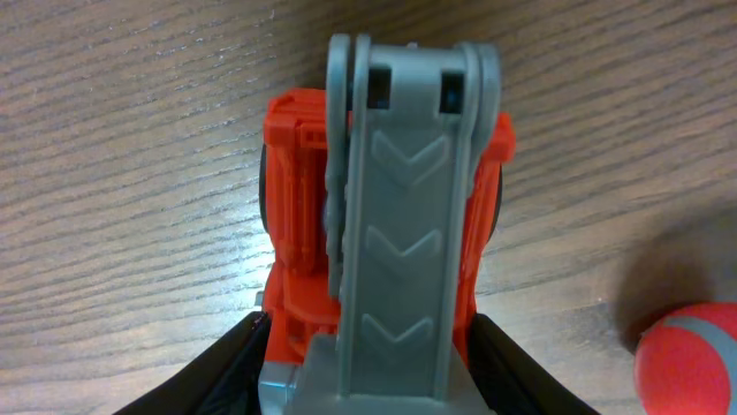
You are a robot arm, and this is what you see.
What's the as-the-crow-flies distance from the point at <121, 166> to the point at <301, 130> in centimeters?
about 8.3 centimetres

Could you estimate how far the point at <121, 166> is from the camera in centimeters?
about 12.4 centimetres

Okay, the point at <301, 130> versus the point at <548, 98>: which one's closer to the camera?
the point at <301, 130>

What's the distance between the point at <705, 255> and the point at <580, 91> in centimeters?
about 7.8 centimetres

